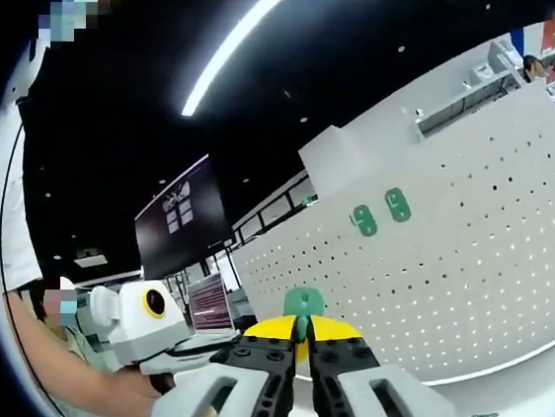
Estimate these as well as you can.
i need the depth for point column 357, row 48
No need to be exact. 1.7 m
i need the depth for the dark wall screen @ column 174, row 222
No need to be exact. 0.8 m
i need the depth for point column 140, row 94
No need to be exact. 1.5 m
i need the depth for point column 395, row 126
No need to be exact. 2.3 m
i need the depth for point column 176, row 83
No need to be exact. 1.6 m
